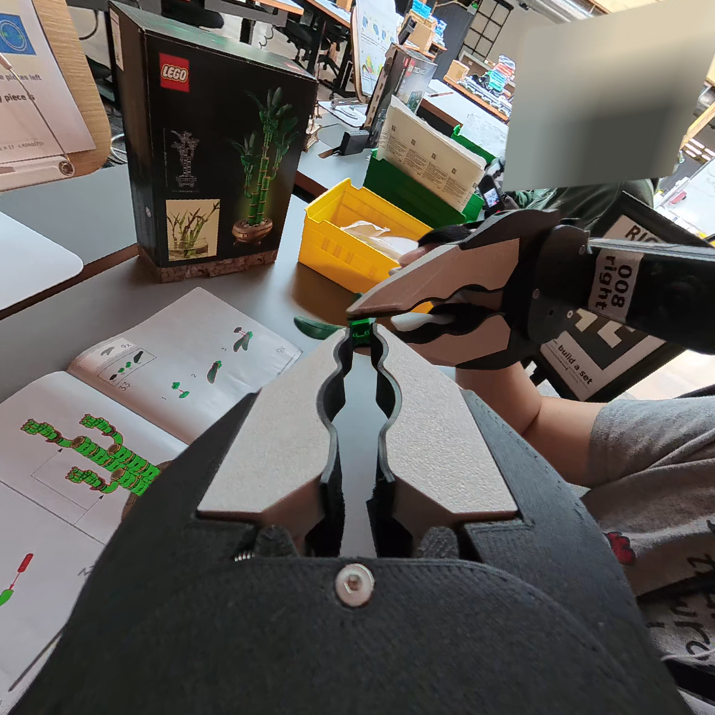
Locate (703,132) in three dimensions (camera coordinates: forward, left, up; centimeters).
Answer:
(488.0, -534.0, 345.6)

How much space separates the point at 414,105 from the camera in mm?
1199

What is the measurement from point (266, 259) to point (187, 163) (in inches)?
7.84

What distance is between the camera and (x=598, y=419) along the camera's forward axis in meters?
0.344

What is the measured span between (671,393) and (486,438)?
3.413m

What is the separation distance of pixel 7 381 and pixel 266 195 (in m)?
0.353

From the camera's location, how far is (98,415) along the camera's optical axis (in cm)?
31.4

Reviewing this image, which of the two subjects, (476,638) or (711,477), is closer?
(476,638)

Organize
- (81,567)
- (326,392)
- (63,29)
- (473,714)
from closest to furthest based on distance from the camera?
1. (473,714)
2. (326,392)
3. (81,567)
4. (63,29)

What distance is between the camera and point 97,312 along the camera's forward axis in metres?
0.387

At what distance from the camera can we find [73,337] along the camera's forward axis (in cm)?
35.9

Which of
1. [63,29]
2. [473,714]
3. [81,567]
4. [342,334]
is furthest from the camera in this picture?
[63,29]

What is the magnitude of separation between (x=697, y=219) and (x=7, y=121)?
433.9 cm

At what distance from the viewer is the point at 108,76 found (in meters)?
2.112

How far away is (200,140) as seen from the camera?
35.2 centimetres

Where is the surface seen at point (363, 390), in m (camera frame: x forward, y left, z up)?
(0.472, -0.010, -0.048)

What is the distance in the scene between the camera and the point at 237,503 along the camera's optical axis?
0.218 feet

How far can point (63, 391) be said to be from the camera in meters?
0.314

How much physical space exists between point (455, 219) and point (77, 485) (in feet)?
2.658

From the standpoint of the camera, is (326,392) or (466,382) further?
(466,382)

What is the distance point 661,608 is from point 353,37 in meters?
1.428

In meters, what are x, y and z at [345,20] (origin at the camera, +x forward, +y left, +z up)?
(3.301, 0.111, 3.407)

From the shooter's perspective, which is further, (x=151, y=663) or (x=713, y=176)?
(x=713, y=176)
